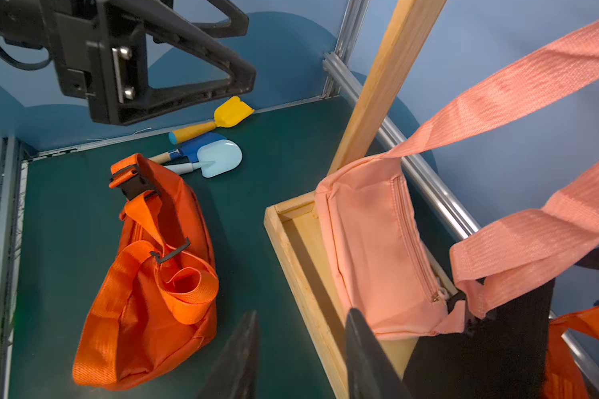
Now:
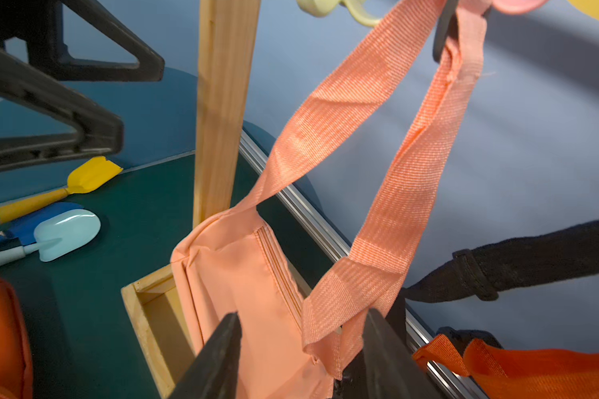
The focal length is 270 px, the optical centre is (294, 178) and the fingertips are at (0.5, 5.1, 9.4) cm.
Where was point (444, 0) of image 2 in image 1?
out of view
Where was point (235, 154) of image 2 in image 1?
[388, 105]
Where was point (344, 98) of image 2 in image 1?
[591, 51]
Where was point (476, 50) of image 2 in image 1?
out of view
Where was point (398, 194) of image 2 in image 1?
out of view
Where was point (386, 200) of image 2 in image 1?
out of view
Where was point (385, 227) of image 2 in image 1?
out of view
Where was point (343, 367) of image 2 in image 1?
[490, 308]
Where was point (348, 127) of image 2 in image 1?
[577, 83]
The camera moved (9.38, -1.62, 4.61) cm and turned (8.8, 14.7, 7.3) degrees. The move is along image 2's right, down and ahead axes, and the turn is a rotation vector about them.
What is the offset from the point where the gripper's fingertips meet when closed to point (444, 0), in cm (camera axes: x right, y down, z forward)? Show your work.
In image 1: out of view, so can't triangulate
Estimated depth ≈ 12.3 cm
Right of the camera ≈ 6.9 cm
Down from the camera ≈ -7.6 cm
Offset = (right, down, depth) - fingertips = (6.9, -7.6, 12.3) - (0.5, 5.1, 9.4) = (6.4, -12.7, 2.9) cm
Would the fingertips close on that exact spot? no
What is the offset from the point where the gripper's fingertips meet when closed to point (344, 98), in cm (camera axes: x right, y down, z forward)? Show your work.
In image 1: (591, 51)
Lens distortion: small
With the camera's turn undone = (591, 51) rotated by (-8.8, -14.7, -7.3) degrees = (448, 93)
Shift in x = 448 - 344 = 104 px
Pixels from centre = 448 - 294 = 154 px
Depth = (focal length * move right - pixels from centre * move ahead) / shift = (270 * 9.38 - 154 * 4.61) / 104 = (2532.6 - 709.94) / 104 = 1822.66 / 104 = 17.5 cm
Right of the camera ≈ 3.3 cm
Down from the camera ≈ -4.8 cm
Offset = (right, down, depth) - fingertips = (3.3, -4.8, 17.5) - (0.5, 5.1, 9.4) = (2.8, -9.9, 8.1) cm
Would the fingertips close on that exact spot? no
